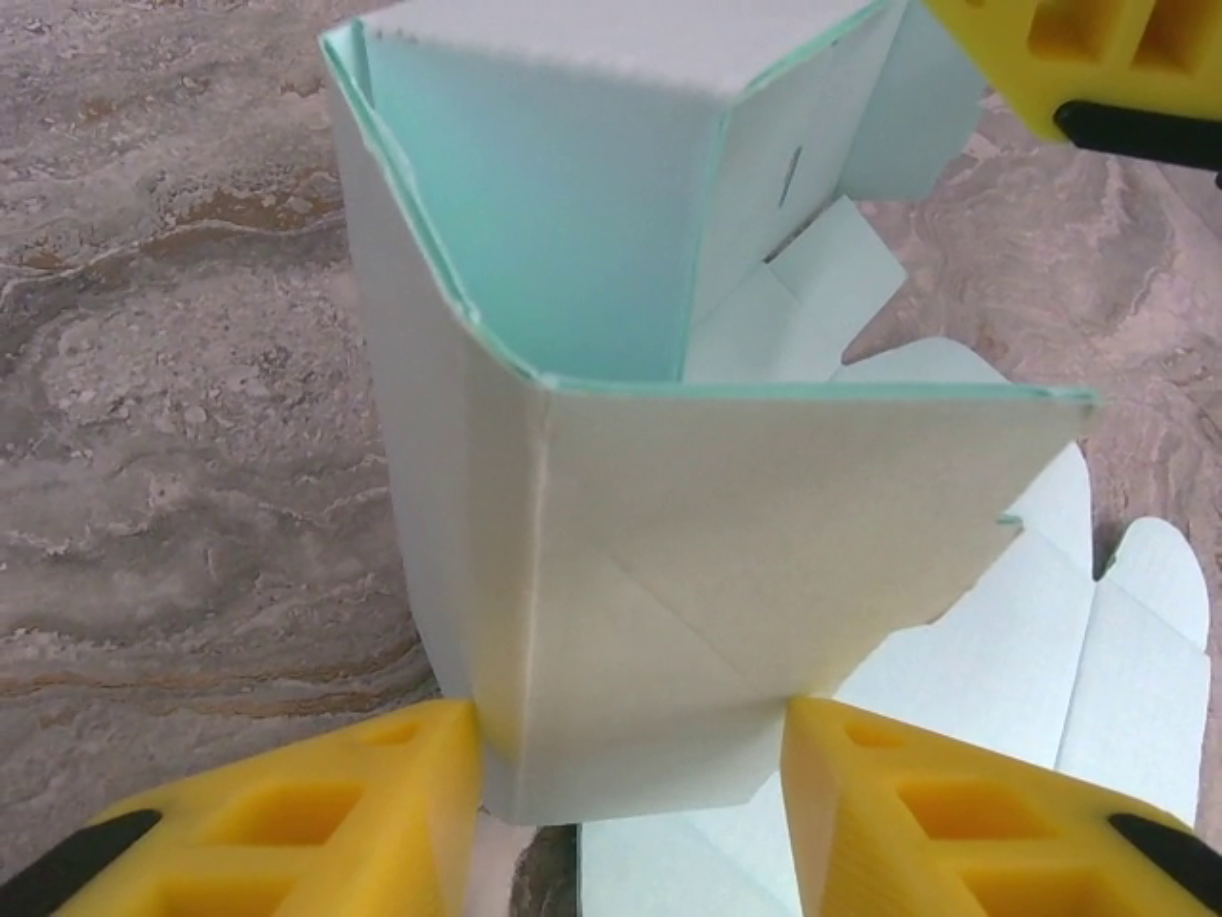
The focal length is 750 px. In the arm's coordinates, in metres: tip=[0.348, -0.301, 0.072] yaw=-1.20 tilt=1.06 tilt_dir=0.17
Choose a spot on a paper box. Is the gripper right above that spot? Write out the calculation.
Paper box: pixel (663, 533)
Going straight down, the gripper lands at: (630, 741)
Error right in the picture: about -0.011 m, ignoring height (the point only appears right of the landing spot because of the viewpoint)
Error up in the picture: about 0.008 m
Picture right, in the arm's axes = (cos(yaw), sin(yaw)) = (cos(-1.20), sin(-1.20)) = (0.362, -0.932)
Picture up, in the arm's axes = (-sin(yaw), cos(yaw)) = (0.932, 0.362)
Move = error right * picture right + error up * picture up = -0.011 * (0.362, -0.932) + 0.008 * (0.932, 0.362) = (0.003, 0.013) m
Target = tip + move = (0.348, -0.301) + (0.003, 0.013) = (0.351, -0.288) m
Distance to move = sqrt(0.003^2 + 0.013^2) = 0.013 m
Lined up (within 0.02 m)? 0.013 < 0.02, so yes
